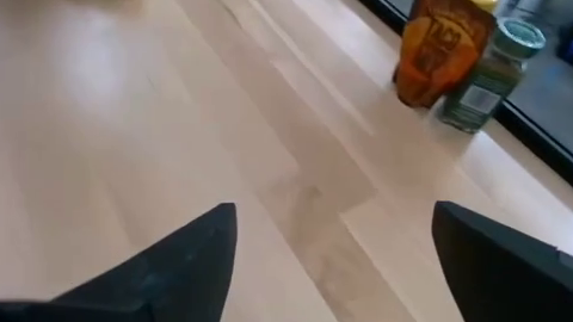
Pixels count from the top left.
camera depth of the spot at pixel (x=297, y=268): 26.8 centimetres
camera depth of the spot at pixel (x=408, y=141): 37.0 centimetres
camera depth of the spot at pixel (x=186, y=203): 28.4 centimetres
